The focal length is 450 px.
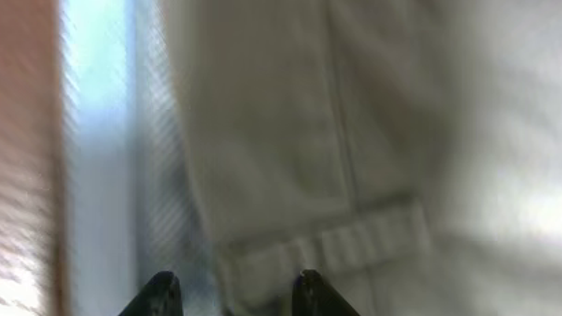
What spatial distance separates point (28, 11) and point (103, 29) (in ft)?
0.056

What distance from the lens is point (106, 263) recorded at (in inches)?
3.77

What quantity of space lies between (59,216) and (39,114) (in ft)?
0.076

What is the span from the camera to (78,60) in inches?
3.56

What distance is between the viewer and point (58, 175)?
94mm

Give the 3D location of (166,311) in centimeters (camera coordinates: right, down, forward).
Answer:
(-2.1, 2.9, 8.2)

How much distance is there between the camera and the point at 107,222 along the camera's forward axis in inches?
3.72

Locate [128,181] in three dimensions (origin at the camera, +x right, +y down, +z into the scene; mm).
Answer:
(-33, 5, 95)

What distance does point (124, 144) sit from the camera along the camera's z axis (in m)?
0.094

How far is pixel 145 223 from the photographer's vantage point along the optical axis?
0.315ft

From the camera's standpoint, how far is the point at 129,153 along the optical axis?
3.72 inches

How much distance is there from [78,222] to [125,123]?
0.078 ft

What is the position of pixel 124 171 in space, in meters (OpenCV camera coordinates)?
(-0.034, 0.003, 0.094)

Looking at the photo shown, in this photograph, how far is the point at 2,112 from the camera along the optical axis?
9.0 cm

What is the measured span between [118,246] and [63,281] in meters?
0.015

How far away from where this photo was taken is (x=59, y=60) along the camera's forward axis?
0.092m
